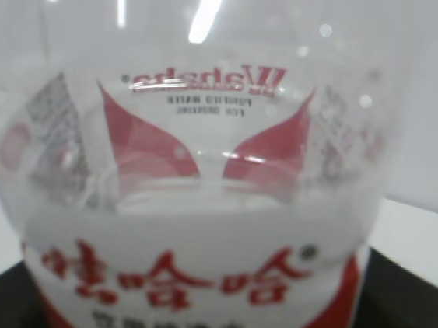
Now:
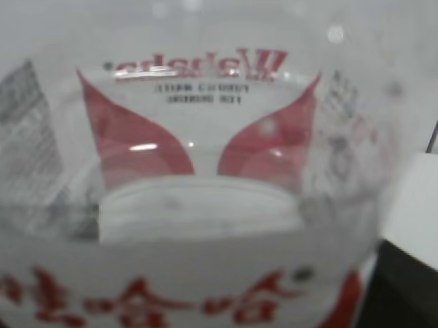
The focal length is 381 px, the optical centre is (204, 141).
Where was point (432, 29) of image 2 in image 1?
out of view
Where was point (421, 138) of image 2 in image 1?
[437, 202]
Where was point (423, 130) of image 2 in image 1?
out of view
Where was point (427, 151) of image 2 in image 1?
out of view
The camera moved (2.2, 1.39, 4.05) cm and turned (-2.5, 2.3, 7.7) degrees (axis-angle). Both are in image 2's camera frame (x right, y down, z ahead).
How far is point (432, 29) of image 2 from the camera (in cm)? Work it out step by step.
Same point in image 1: out of view, so can't triangulate
Depth by eye ≈ 26.4 cm
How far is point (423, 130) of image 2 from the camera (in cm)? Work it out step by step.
Same point in image 1: out of view, so can't triangulate
Depth by eye ≈ 30.9 cm
